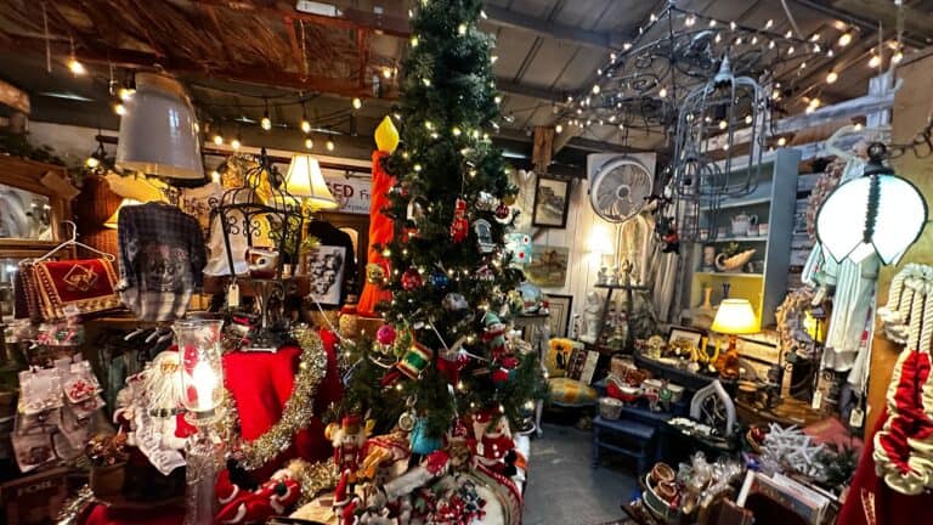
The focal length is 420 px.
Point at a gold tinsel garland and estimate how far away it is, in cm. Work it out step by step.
Pixel: (292, 408)
Endpoints: (247, 469), (322, 344)
Apparent size = √((322 − 247)² + (469 − 344)²) = 146 px
Real size ≈ 51.6 cm
Depth = focal length × real size ÷ apparent size = 420 × 51.6 ÷ 146 = 148.4 cm
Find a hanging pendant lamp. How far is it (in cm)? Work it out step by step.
Pixel: (871, 214)
Endpoints: (826, 250), (912, 184)
Apparent size = √((912 − 826)² + (250 − 184)²) = 108 px
Real size ≈ 31.6 cm
Depth = focal length × real size ÷ apparent size = 420 × 31.6 ÷ 108 = 122.9 cm
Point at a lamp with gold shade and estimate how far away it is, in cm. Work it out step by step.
Pixel: (733, 327)
Endpoints: (725, 378), (739, 299)
Apparent size = √((739 − 725)² + (378 − 299)²) = 80 px
Real size ≈ 46.7 cm
Depth = focal length × real size ÷ apparent size = 420 × 46.7 ÷ 80 = 245.2 cm
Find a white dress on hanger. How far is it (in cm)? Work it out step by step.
Pixel: (847, 299)
Endpoints: (847, 163), (852, 382)
Apparent size = √((852 − 847)² + (382 − 163)²) = 219 px
Real size ≈ 94.7 cm
Depth = focal length × real size ÷ apparent size = 420 × 94.7 ÷ 219 = 181.6 cm
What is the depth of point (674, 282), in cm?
323.2
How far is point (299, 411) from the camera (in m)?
1.484
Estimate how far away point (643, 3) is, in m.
1.863
